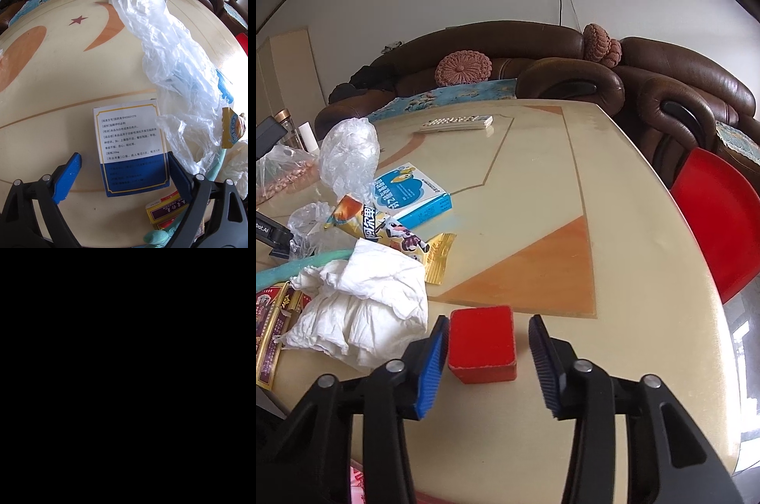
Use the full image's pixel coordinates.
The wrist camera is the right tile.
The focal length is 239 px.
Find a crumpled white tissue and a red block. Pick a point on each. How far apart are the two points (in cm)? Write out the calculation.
Crumpled white tissue: pixel (368, 298), depth ≈ 11.5 cm
Red block: pixel (482, 343), depth ≈ 9.7 cm
Difference in the image plane ≈ 6.4 cm
Depth difference = 11.5 - 9.7 = 1.8 cm
Total distance = √(difference in the image plane² + depth difference²) = √(6.4² + 1.8²) = 6.6 cm
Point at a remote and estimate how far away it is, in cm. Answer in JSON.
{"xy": [457, 122], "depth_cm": 38.2}
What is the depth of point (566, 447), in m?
0.085
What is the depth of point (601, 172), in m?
0.242
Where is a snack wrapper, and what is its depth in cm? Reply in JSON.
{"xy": [387, 228], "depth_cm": 15.8}
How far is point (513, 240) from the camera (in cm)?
18.2
